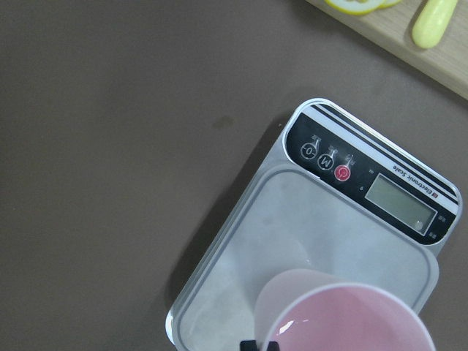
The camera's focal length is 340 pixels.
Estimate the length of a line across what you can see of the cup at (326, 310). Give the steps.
Physical size ≈ 9.1 cm
Opposite edges: (254, 310), (412, 310)
Size in pixels = 412 - 254 = 158 px
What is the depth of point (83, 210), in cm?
24.9
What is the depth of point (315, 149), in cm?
24.1
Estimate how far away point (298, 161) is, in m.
0.240
